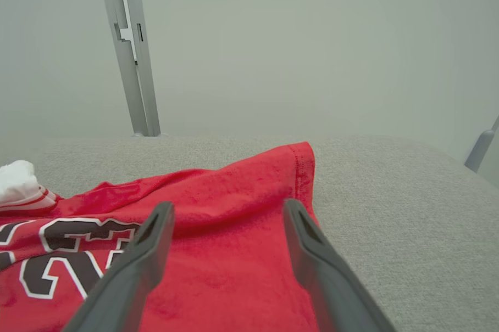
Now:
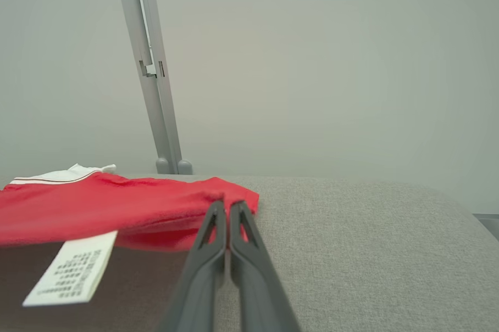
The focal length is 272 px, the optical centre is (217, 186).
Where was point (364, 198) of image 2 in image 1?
[363, 144]
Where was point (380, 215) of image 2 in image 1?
[383, 156]
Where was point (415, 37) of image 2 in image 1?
[385, 8]
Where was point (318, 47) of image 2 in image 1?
[299, 14]
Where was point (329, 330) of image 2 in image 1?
[375, 242]
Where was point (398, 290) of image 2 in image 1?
[420, 208]
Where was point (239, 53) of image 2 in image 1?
[223, 18]
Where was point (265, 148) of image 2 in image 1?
[246, 119]
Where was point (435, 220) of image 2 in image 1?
[428, 158]
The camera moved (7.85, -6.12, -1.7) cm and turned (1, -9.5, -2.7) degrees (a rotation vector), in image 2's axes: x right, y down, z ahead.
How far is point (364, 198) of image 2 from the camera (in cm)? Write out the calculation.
Same point in image 1: (363, 144)
Lens distortion: small
Corrected for the turn = (363, 144) rotated by (-1, 9.5, 2.7) degrees = (429, 153)
Shift in x = 429 − 364 = 65 px
Pixels from centre = 429 − 217 = 212 px
Depth = (focal length × move right − pixels from centre × move ahead) ÷ shift = (272 × 7.85 − 212 × (-1.7)) ÷ 65 = (2135.2 − (-360.4)) ÷ 65 = 2495.6 ÷ 65 = 38.4 cm
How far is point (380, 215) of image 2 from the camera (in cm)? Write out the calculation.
Same point in image 1: (383, 156)
Lens distortion: small
Corrected for the turn = (383, 156) rotated by (-1, 9.5, 2.7) degrees = (454, 167)
Shift in x = 454 − 380 = 74 px
Pixels from centre = 454 − 217 = 237 px
Depth = (focal length × move right − pixels from centre × move ahead) ÷ shift = (272 × 7.85 − 237 × (-1.7)) ÷ 74 = (2135.2 − (-402.9)) ÷ 74 = 2538.1 ÷ 74 = 34.3 cm
